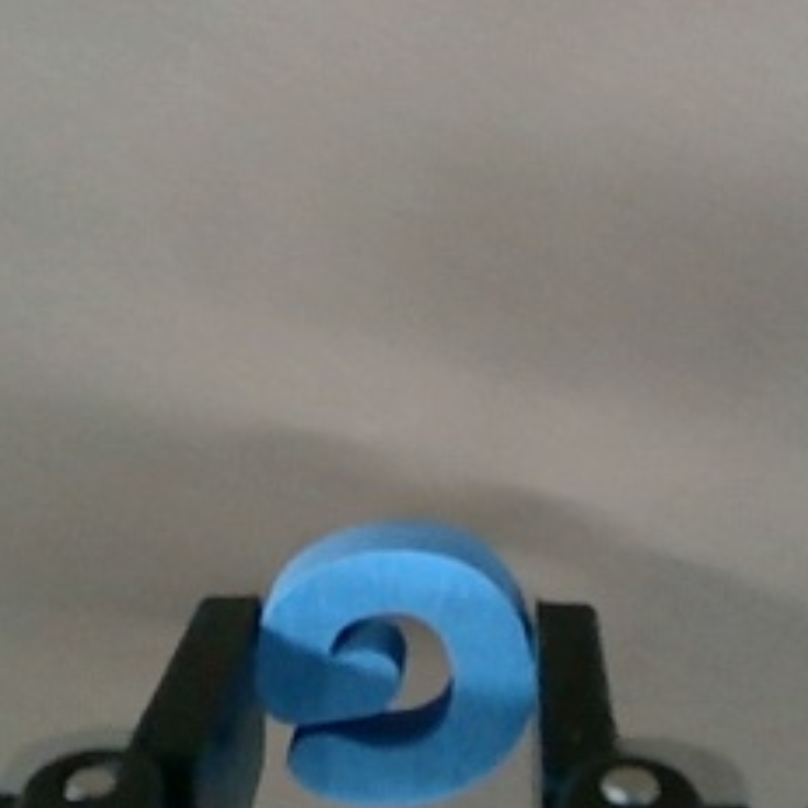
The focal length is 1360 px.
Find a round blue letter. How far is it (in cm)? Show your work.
Position in the image: (390, 666)
Opposite edges: (378, 525), (414, 806)
Span in pixels = √((414 − 378)² + (806 − 525)²) = 283 px
True span ≈ 3.2 cm
Depth = focal length × true span / span in pixels = 1360 × 3.2 / 283 = 15.4 cm
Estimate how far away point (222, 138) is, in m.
0.180
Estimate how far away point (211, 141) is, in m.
0.180
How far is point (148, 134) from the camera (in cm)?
18.0
